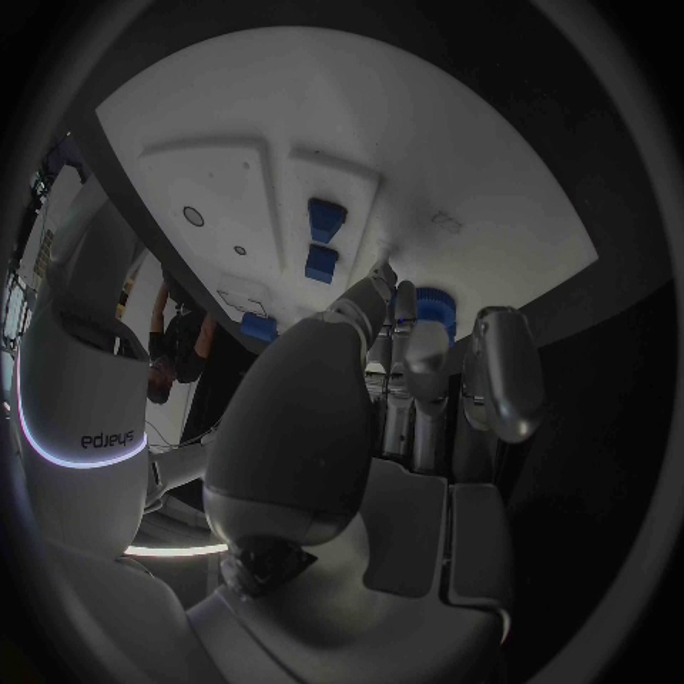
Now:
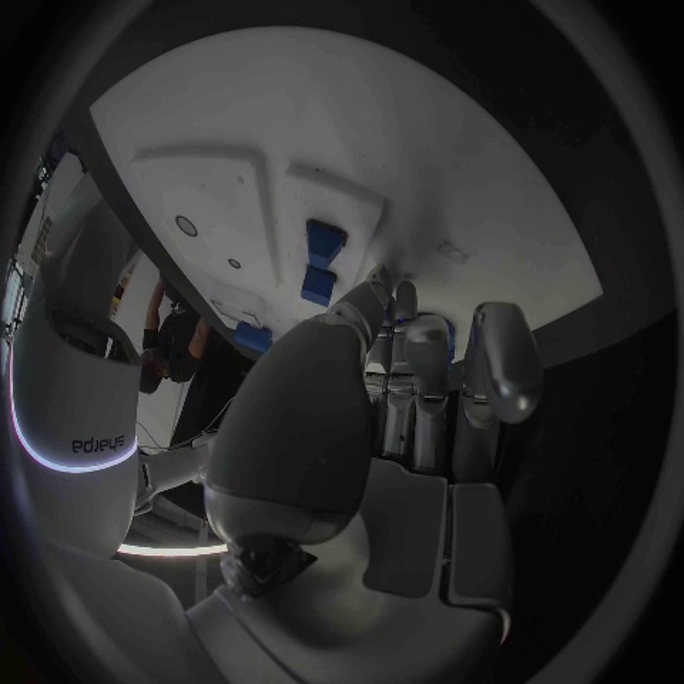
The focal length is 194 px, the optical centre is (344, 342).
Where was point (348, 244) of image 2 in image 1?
[348, 220]
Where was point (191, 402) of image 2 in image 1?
[199, 401]
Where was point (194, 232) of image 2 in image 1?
[201, 222]
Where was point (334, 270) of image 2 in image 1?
[335, 247]
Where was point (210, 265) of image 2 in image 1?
[216, 255]
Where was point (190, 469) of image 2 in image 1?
[198, 466]
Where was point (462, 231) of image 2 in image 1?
[455, 201]
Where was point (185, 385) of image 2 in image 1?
[193, 385]
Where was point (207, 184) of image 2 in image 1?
[213, 173]
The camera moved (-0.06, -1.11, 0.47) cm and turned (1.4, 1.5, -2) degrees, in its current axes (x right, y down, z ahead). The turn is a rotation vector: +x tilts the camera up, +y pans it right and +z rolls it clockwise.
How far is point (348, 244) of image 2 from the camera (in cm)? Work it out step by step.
In image 1: (348, 220)
Lens distortion: too large to triangulate
Depth ≈ 10.2 cm
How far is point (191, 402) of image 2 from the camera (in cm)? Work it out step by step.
In image 1: (199, 401)
Lens distortion: too large to triangulate
Depth ≈ 121.5 cm
